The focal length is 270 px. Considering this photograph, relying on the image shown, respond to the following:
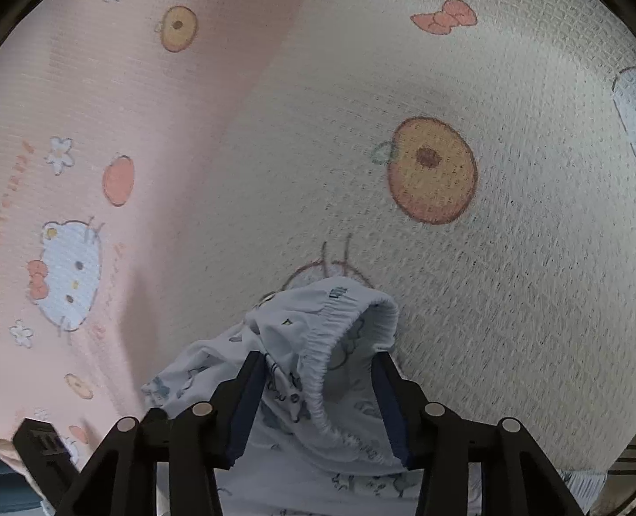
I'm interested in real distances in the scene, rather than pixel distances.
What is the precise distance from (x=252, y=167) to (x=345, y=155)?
64 millimetres

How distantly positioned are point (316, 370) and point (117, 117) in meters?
0.379

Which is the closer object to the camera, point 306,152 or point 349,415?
point 349,415

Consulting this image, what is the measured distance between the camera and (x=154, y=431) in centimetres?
6.3

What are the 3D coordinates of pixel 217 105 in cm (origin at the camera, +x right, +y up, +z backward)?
(-8.5, 13.3, -19.2)

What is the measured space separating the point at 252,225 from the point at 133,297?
139 mm

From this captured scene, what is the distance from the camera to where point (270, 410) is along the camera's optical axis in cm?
10.8

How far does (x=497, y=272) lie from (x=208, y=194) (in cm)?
18.9

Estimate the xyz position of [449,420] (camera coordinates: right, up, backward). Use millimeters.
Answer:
(42, -51, -67)

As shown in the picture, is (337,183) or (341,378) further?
(337,183)

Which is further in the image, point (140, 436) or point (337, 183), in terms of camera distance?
point (337, 183)

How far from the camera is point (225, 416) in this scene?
0.071 meters

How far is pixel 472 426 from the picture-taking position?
0.217ft

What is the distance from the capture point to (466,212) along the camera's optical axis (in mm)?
116

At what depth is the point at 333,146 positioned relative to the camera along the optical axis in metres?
0.147

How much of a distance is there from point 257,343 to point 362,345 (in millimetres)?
48

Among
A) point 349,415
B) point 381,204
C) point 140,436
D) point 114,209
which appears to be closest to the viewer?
point 140,436

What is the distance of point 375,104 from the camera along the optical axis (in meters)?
0.141

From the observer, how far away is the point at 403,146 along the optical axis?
133 mm

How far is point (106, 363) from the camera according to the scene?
0.708ft

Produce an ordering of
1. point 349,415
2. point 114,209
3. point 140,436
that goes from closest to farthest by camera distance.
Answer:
point 140,436 < point 349,415 < point 114,209

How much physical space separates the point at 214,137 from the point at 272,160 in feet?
0.238

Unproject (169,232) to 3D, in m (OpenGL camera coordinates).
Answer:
(-0.117, 0.022, -0.188)
